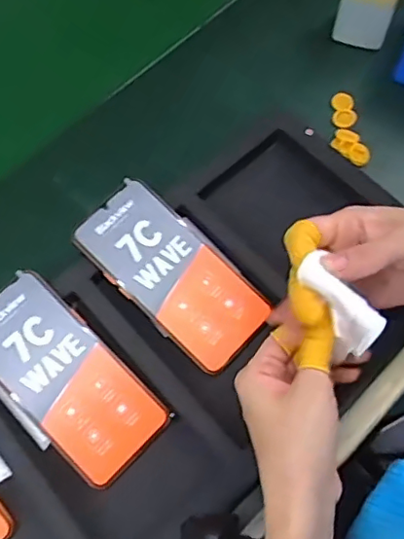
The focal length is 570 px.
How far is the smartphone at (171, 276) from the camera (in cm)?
45.9
